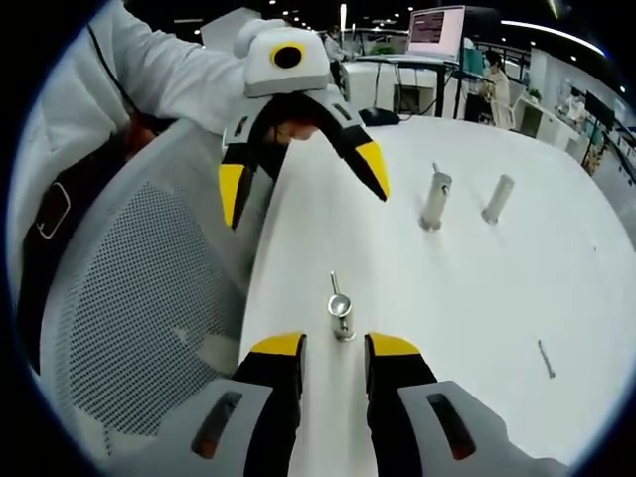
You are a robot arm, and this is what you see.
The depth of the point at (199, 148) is 0.21 metres.
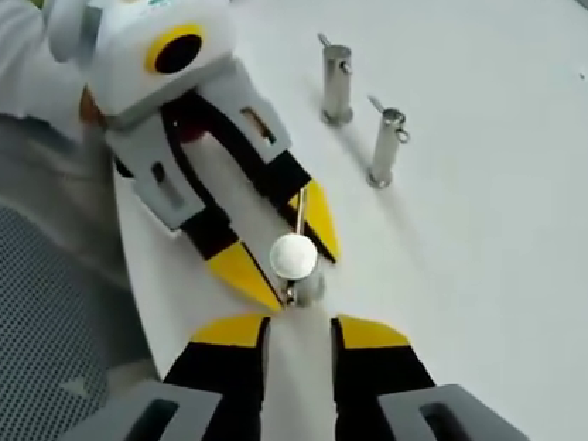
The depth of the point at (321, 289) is 0.16 metres.
